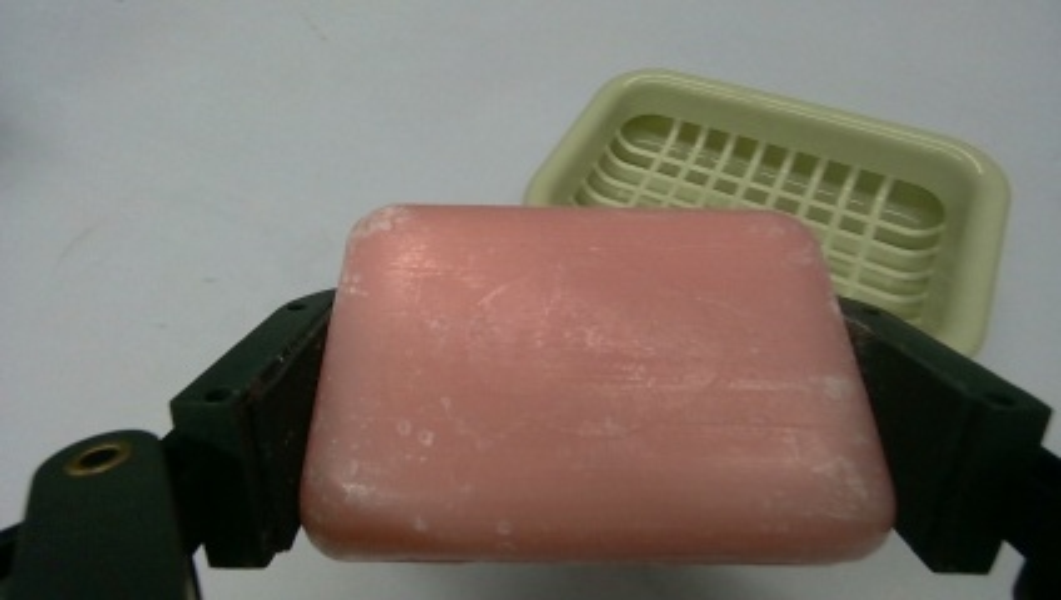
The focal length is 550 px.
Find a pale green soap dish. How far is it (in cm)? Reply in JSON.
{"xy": [802, 188], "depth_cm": 17.4}
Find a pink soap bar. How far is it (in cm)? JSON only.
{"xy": [596, 386], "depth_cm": 6.8}
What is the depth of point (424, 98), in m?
0.24
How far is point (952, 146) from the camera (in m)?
0.15
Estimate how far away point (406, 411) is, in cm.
6.7
